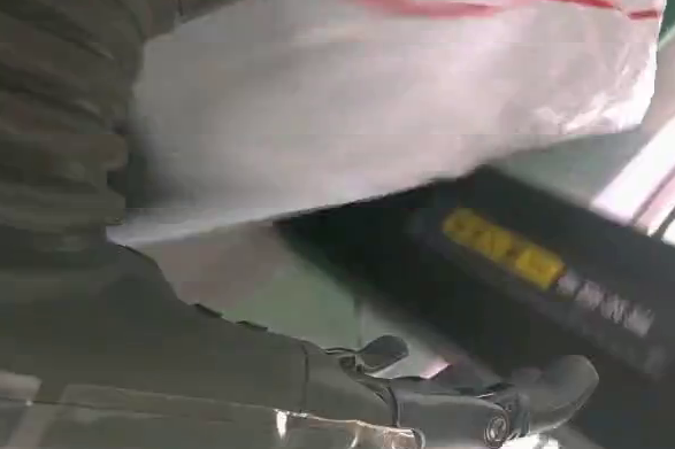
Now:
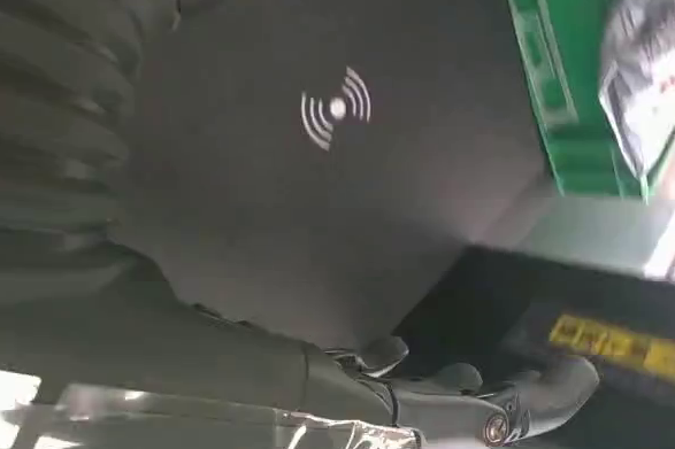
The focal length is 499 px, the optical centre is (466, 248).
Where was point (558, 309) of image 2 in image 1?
[456, 202]
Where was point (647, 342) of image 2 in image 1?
[523, 247]
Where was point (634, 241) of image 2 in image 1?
[591, 167]
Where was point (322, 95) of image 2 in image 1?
out of view
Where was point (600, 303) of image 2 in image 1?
[498, 207]
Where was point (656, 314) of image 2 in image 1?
[541, 225]
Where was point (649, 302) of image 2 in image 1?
[539, 214]
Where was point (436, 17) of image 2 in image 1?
out of view
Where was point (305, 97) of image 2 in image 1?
out of view
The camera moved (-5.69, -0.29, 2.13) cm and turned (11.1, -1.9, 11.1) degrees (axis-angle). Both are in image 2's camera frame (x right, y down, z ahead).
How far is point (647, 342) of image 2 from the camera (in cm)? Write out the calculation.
In image 1: (523, 247)
Lens distortion: small
With the camera's turn undone = (523, 247) rotated by (-11.1, 1.9, -11.1) degrees = (549, 332)
Disparity in x = 549 − 647 = -98 px
Pixels from centre = 549 − 466 = 83 px
Depth = (focal length × move right − pixels from centre × move ahead) ÷ disparity = (499 × (-5.69) − 83 × 2.13) ÷ (-98) = (-2839.31 − 176.79) ÷ (-98) = -3016.1 ÷ (-98) = 30.8 cm
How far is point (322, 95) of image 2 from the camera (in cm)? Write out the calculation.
In image 1: out of view, so can't triangulate
Estimated depth ≈ 30.6 cm
